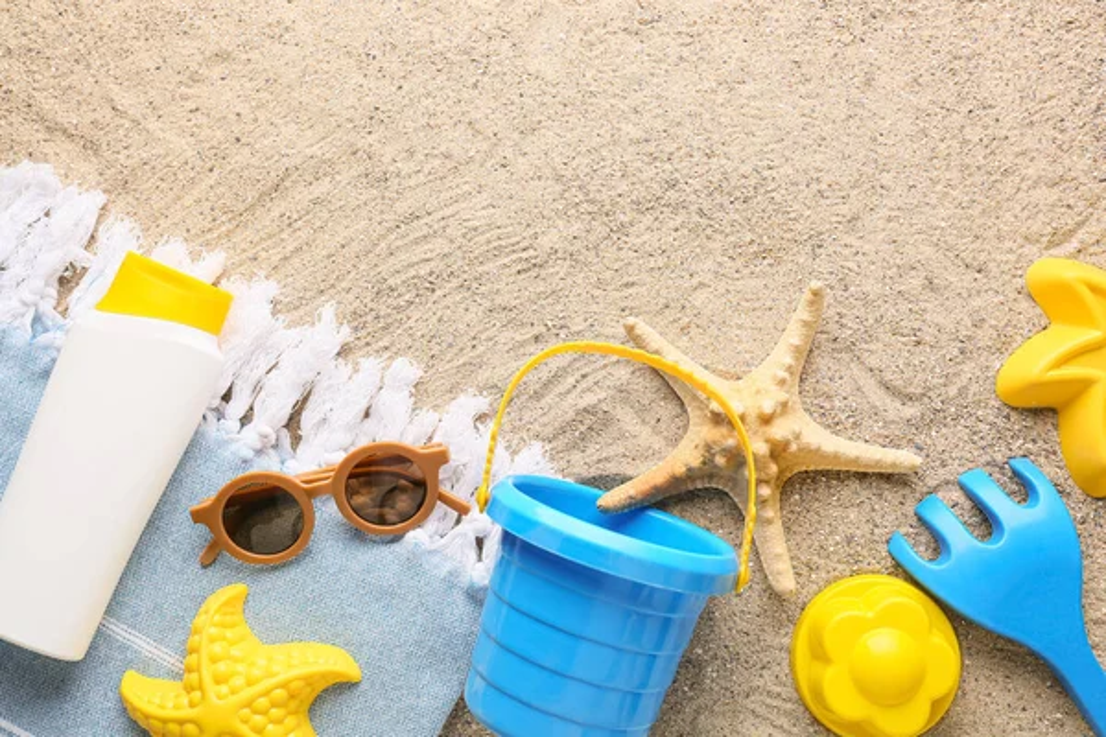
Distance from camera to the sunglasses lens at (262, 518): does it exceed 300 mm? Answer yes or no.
yes
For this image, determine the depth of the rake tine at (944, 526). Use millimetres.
It's about 767 mm away.
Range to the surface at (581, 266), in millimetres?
I'd estimate 792 mm.
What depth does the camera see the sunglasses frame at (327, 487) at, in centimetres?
About 76.3 cm from the camera.
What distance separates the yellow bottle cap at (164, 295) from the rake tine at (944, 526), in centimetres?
The distance is about 41.4 cm.
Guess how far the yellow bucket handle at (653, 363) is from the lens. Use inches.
The yellow bucket handle at (653, 363) sits about 28.0 in away.
